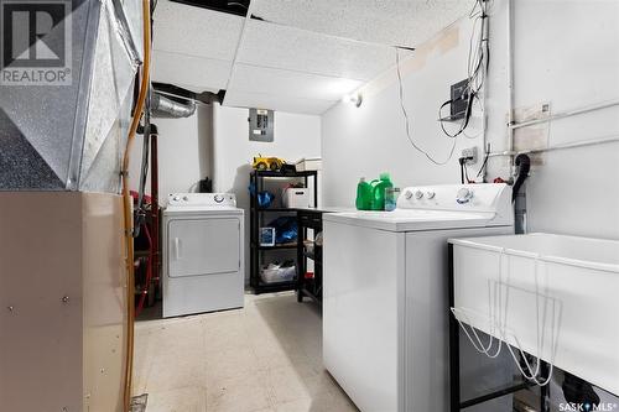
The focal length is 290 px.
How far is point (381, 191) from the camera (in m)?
2.12
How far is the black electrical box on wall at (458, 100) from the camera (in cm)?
181.5
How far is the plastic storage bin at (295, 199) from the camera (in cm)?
329.3
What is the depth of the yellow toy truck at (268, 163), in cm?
328.7
